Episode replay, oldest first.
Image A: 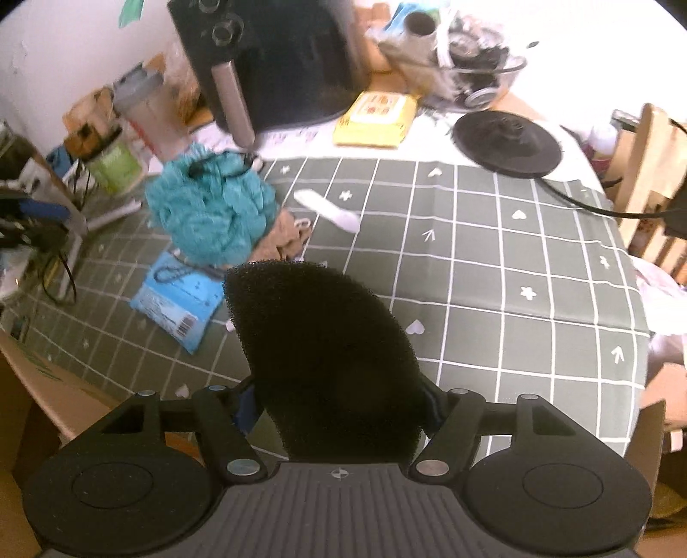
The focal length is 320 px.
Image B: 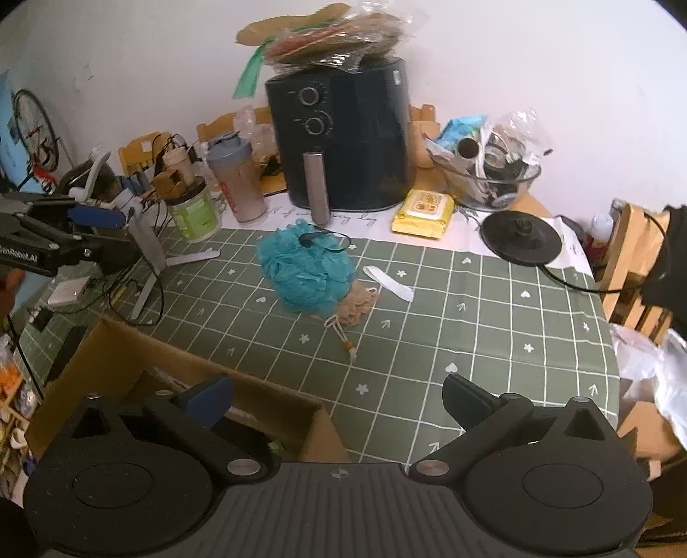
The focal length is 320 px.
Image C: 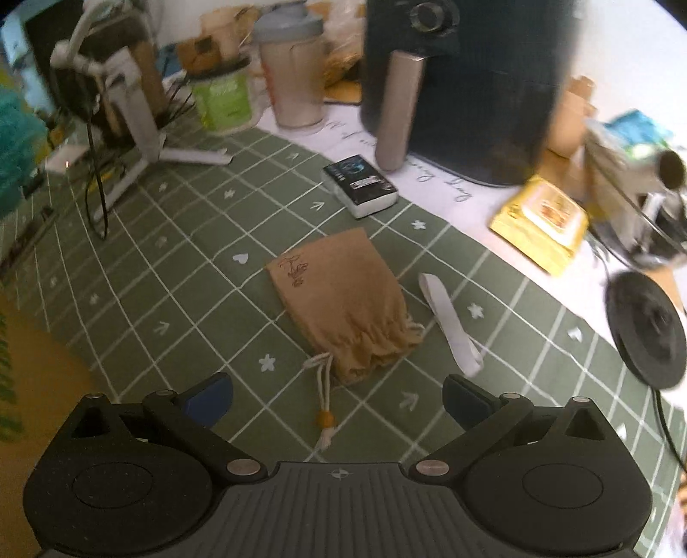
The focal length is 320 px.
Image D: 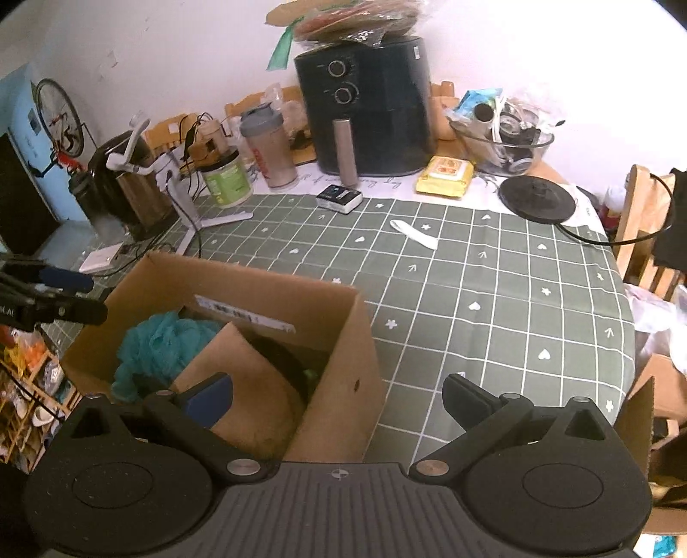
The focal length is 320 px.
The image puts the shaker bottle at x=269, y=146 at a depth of 59 cm.
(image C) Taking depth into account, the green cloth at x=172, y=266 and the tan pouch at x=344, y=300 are 18 cm apart.
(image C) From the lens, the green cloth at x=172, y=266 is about 29 cm away.
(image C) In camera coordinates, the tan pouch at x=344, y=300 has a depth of 25 cm.
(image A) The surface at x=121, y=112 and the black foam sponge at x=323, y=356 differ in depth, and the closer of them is the black foam sponge at x=323, y=356.
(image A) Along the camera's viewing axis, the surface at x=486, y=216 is 30 cm out.
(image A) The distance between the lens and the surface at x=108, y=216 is 43 cm.
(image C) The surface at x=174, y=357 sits 24 cm from the camera.
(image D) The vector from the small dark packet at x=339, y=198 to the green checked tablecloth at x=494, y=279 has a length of 30 cm.
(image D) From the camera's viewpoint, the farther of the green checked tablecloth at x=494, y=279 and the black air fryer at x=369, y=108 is the black air fryer.
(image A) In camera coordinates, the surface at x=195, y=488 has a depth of 5 cm.
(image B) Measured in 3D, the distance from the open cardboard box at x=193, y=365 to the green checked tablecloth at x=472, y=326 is 33 cm.
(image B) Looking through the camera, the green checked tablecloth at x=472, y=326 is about 39 cm away.
